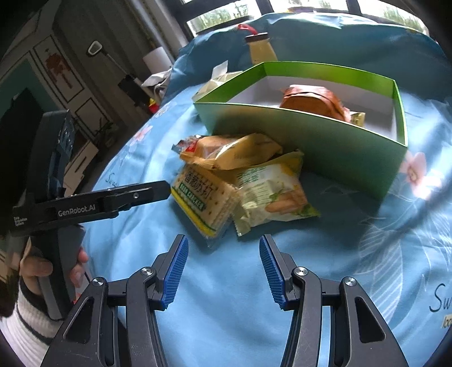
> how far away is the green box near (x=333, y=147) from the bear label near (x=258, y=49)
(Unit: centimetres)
36.0cm
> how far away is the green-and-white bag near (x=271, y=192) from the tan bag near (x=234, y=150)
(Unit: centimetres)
5.0cm
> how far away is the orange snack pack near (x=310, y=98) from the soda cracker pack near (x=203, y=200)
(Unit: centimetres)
15.0cm
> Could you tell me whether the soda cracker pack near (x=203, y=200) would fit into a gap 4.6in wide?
yes
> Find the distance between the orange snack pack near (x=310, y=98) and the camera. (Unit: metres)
0.139m
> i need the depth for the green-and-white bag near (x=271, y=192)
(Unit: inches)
5.8in
